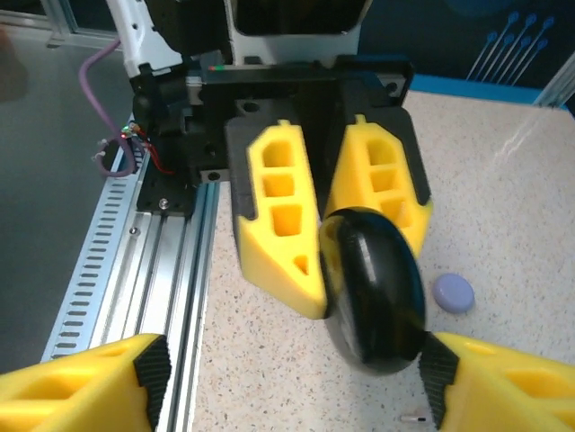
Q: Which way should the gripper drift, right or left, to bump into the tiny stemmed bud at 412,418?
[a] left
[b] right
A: b
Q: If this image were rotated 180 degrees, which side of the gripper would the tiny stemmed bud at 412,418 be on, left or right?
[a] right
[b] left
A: b
